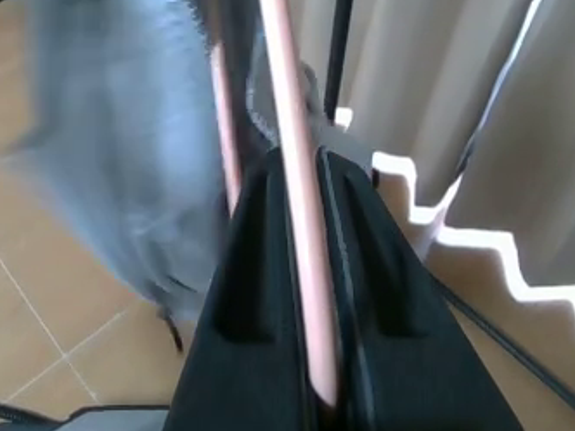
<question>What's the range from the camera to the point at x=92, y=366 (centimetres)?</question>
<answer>109.1 centimetres.</answer>
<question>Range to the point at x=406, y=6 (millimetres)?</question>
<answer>845 millimetres.</answer>
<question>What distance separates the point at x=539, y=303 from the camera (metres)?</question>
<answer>1.077 metres.</answer>
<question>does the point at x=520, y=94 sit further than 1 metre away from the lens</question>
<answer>No.</answer>
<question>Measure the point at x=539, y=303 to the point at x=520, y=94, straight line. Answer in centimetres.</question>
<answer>44.4 centimetres.</answer>
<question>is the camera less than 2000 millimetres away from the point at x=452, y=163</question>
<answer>Yes.</answer>
